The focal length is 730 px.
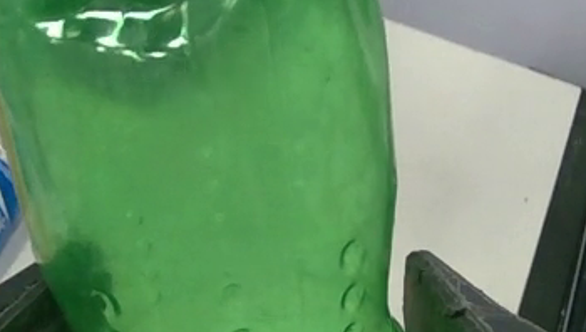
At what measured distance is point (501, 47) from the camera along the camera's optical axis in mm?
806

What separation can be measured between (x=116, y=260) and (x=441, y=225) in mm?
491

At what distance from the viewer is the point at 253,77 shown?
8.9 centimetres

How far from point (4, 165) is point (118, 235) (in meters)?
0.412

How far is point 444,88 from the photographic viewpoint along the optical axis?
0.701 metres

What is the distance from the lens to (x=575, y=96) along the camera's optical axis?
28.43 inches

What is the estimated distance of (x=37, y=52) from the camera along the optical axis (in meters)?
0.086

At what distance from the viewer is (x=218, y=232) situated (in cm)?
9.5

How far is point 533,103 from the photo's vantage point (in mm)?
703

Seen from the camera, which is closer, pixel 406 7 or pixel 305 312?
pixel 305 312

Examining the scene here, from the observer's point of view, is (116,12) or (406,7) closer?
(116,12)

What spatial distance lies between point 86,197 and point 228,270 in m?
0.021

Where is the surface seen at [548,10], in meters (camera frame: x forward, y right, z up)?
(0.762, 0.265, 0.161)

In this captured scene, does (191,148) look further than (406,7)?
No

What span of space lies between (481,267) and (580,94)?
0.910ft

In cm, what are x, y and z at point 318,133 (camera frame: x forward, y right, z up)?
(9.4, 0.3, 0.4)

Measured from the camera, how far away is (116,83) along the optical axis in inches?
3.39

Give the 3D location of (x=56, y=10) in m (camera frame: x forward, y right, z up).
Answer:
(0.085, -0.028, 0.018)

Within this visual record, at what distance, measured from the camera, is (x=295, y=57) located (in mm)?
90

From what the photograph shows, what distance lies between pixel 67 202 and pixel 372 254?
0.142 ft
